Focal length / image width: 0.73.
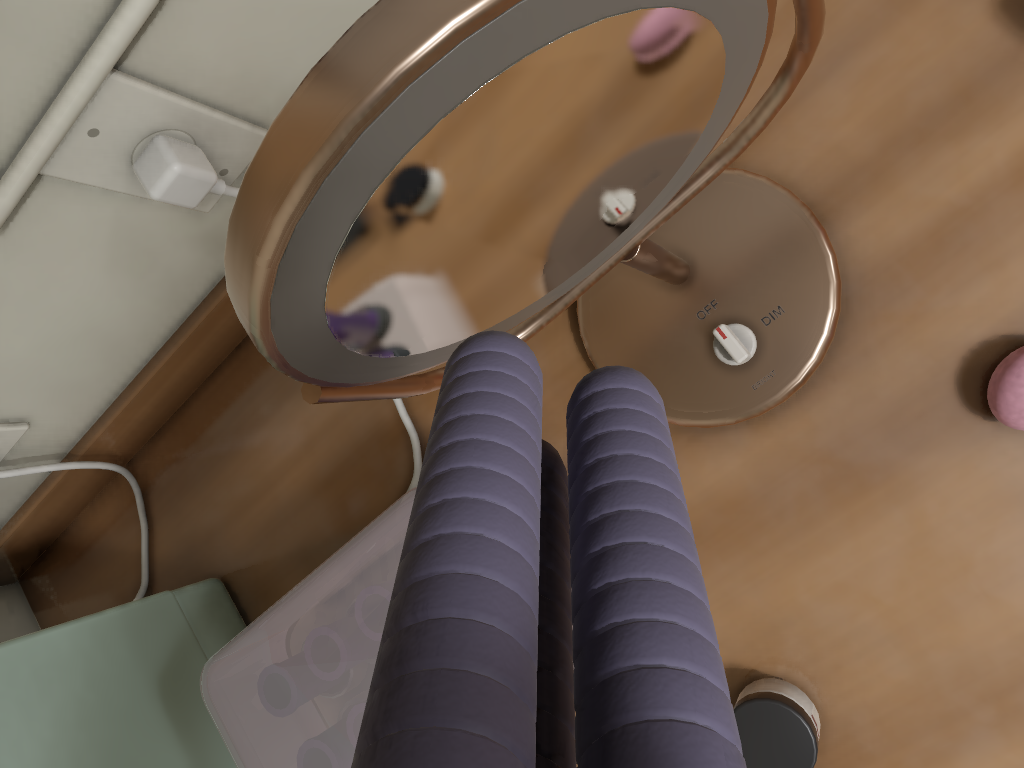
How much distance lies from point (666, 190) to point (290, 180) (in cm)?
17.5

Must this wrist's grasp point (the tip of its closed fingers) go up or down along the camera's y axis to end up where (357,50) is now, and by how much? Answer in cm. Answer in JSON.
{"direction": "up", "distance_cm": 7.3}

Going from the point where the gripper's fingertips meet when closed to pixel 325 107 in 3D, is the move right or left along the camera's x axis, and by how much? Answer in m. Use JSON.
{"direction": "left", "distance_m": 0.046}

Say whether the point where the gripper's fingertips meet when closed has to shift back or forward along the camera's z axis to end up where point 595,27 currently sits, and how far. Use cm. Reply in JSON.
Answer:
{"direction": "forward", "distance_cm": 3.9}

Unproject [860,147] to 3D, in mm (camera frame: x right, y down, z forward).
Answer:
(198, -134, 430)

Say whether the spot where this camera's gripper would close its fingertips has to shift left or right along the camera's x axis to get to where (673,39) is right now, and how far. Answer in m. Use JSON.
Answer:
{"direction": "right", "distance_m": 0.038}

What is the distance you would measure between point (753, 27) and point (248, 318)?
17.1 centimetres

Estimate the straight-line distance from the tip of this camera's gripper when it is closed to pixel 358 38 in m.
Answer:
0.086

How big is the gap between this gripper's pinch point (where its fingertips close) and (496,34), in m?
0.081

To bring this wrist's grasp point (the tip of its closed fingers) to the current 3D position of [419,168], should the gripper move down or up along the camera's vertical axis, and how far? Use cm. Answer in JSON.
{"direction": "up", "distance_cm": 5.6}

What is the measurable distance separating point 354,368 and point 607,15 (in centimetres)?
14.2

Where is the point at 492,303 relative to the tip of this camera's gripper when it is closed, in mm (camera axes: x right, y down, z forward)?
(-13, -34, 149)

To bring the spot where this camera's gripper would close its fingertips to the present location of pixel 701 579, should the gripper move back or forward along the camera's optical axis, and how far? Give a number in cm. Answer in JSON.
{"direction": "back", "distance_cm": 4.7}

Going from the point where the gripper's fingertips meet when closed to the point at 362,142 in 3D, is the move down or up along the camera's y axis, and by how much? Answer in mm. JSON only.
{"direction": "up", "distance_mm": 56}

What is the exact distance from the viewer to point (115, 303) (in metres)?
0.515

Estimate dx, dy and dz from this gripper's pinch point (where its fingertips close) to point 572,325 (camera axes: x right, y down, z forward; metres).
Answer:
(0.034, -0.042, 0.366)

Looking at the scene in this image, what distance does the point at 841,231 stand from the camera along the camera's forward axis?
435 mm

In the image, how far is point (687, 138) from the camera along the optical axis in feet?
0.878

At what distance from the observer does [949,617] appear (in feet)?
1.364

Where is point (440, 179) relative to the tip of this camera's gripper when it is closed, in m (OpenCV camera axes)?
(-0.024, -0.056, 0.055)
